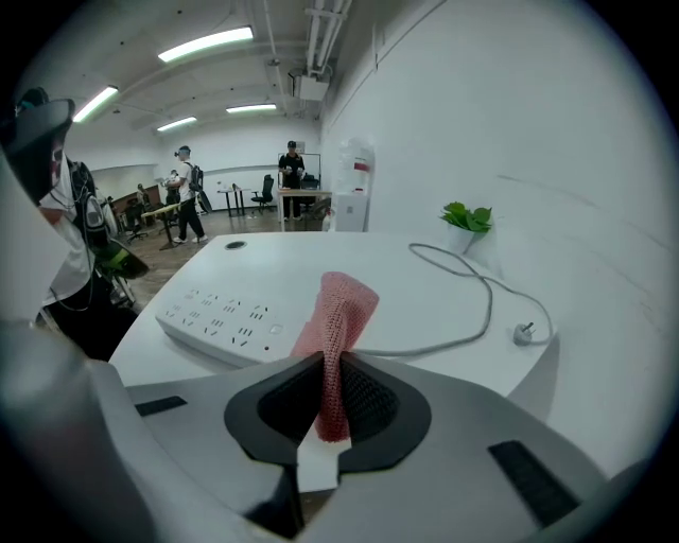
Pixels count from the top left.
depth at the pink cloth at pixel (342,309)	11.4 centimeters.
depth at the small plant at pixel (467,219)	41.1 centimeters.
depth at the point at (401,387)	6.2 centimeters.
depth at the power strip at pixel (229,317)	17.8 centimeters.
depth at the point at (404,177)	87.6 centimeters.
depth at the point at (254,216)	409.1 centimeters.
